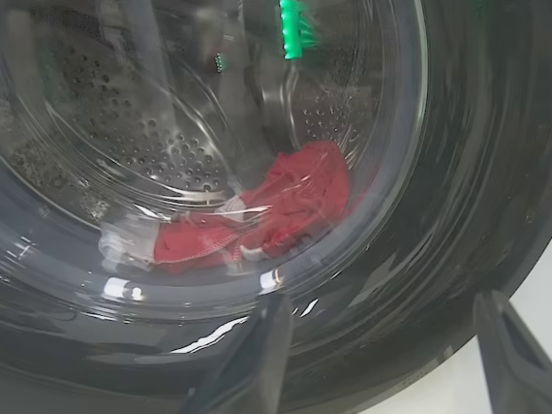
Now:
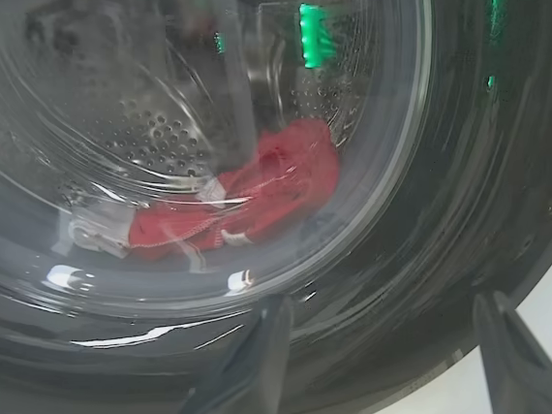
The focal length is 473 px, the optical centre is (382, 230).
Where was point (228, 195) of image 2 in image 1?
[247, 209]
